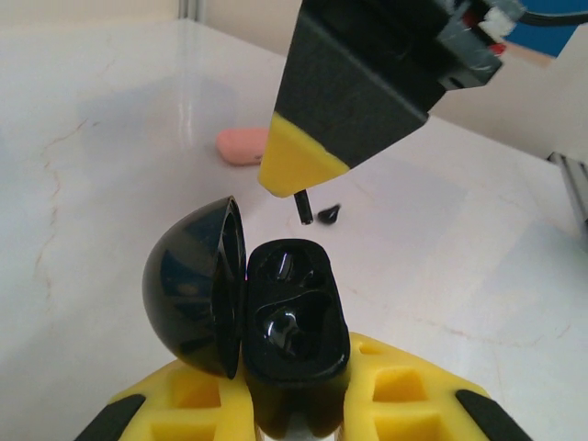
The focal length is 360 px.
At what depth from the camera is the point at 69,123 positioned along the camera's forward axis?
32.9 cm

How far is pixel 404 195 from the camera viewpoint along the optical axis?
14.60 inches

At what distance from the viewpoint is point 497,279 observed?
300 millimetres

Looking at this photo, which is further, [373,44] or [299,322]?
[373,44]

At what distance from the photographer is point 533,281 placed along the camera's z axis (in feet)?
1.017

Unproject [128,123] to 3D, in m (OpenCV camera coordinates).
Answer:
(-0.164, -0.095, 0.353)

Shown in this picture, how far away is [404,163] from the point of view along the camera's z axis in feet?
1.395

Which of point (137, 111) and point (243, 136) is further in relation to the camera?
point (137, 111)

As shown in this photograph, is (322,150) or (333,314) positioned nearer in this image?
(333,314)

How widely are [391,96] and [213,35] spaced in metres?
0.630

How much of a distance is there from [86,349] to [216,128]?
0.867 ft

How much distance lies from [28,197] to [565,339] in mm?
400

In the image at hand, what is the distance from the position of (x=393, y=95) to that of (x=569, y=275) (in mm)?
320

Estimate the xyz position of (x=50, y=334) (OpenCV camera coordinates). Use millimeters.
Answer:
(-124, 58, 182)

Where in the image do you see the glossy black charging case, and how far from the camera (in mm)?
[287,317], 76 mm

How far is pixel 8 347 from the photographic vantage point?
173 millimetres

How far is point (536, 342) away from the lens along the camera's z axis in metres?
0.256

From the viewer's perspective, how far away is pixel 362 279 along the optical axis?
0.864 ft
